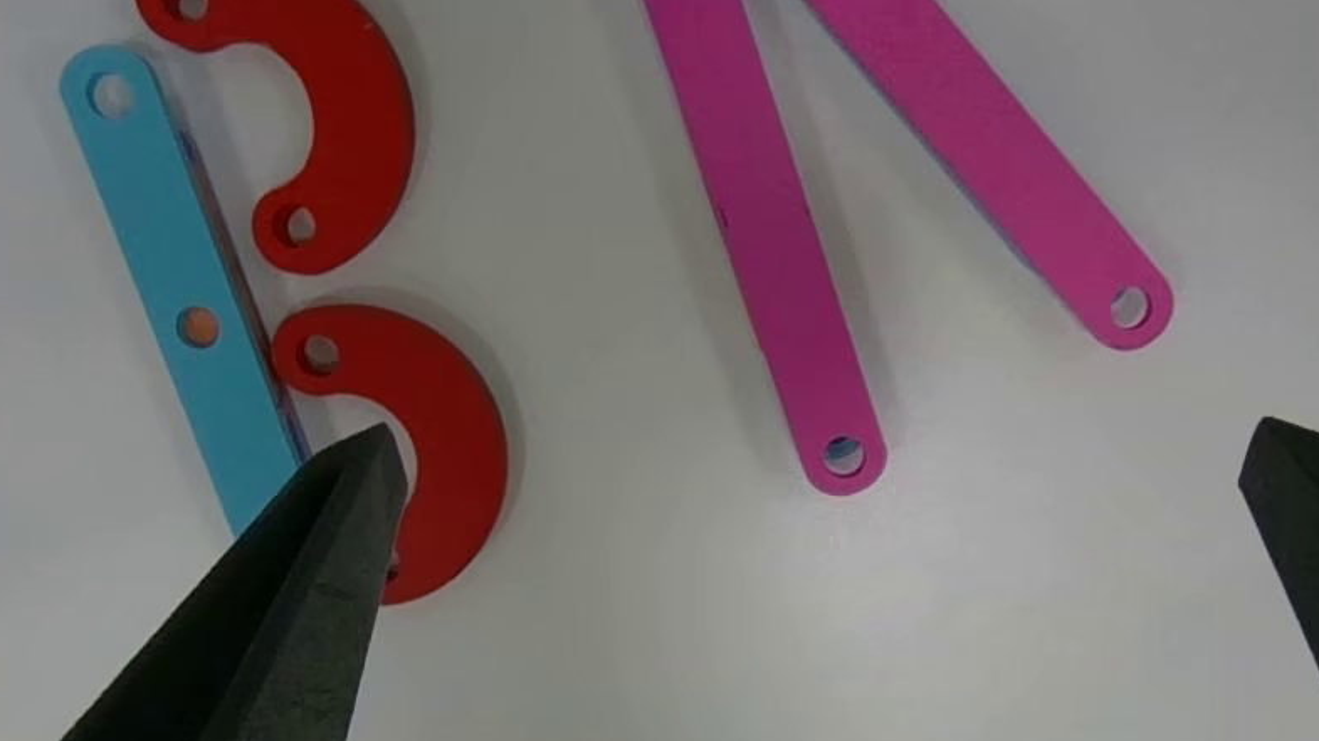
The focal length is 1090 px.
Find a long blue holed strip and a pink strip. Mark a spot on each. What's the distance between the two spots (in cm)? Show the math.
Long blue holed strip: pixel (182, 268), depth ≈ 23.6 cm
Pink strip: pixel (1071, 217), depth ≈ 23.8 cm
Difference in the image plane ≈ 19.5 cm
Depth difference = 23.8 - 23.6 = 0.2 cm
Straight-line distance = sqrt(difference in the image plane^2 + depth difference^2) = sqrt(19.5^2 + 0.2^2) = 19.5 cm
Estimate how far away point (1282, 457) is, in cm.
11.4
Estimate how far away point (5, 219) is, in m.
0.243
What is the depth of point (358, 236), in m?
0.239
